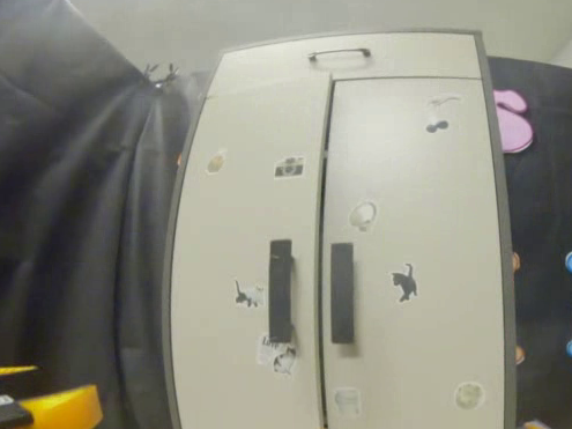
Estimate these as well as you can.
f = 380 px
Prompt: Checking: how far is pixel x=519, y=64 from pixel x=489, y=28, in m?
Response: 1.208 m

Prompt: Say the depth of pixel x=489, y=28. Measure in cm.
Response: 174.9 cm

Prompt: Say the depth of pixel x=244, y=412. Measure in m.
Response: 0.479 m

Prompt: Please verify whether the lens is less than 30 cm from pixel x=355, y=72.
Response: no

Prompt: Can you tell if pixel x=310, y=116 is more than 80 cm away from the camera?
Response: no

